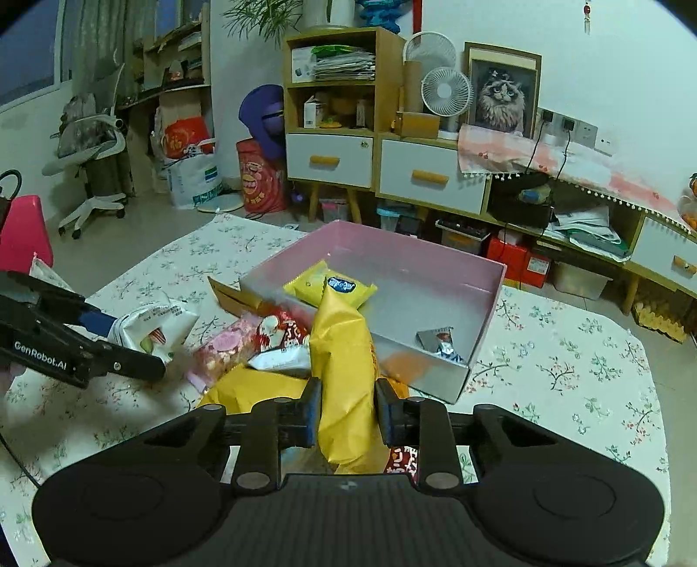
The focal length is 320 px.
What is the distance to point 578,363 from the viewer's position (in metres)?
0.293

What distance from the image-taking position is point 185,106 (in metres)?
1.432

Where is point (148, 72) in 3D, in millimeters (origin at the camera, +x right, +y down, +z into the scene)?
(-1501, -1759, 1570)

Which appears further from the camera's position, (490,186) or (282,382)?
(490,186)

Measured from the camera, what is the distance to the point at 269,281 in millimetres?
372

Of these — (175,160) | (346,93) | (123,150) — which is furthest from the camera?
(123,150)

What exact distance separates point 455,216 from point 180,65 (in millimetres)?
1875

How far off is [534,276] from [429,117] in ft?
2.053

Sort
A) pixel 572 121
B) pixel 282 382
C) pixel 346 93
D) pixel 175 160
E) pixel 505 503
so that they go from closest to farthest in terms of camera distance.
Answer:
1. pixel 505 503
2. pixel 282 382
3. pixel 572 121
4. pixel 346 93
5. pixel 175 160

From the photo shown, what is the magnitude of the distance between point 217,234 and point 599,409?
0.608 m

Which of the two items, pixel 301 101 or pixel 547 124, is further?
pixel 301 101

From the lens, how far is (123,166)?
1.731m

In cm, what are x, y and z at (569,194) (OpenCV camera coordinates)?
(68.7, -35.7, 79.9)

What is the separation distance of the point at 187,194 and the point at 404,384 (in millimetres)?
1675

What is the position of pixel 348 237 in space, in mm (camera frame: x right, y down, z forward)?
(-2, -103, 462)

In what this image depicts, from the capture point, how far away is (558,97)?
2.583 ft

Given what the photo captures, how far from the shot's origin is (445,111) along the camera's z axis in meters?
0.915

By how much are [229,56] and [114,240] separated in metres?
1.154

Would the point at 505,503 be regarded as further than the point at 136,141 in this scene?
No

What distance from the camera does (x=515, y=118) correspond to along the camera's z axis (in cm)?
90.9

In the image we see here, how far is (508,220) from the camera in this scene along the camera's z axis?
2.977 feet

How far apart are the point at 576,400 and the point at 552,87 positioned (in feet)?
3.709

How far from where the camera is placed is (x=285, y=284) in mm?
366
